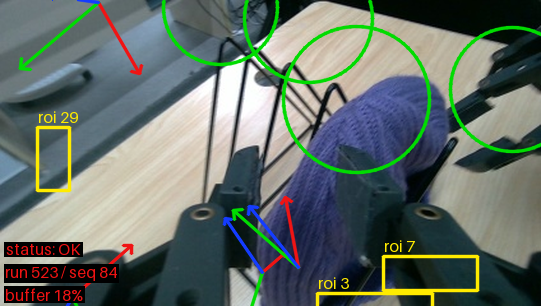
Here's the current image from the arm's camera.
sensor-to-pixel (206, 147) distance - 37.3 centimeters.
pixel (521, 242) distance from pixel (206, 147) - 35.0 centimeters.
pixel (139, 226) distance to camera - 31.6 centimeters.
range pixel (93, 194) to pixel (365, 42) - 47.1 centimeters.
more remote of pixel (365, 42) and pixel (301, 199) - Pixel (365, 42).
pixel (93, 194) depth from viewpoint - 35.2 centimeters.
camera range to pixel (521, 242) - 25.1 centimeters.
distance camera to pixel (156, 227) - 31.2 centimeters.
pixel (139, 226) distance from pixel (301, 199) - 25.6 centimeters.
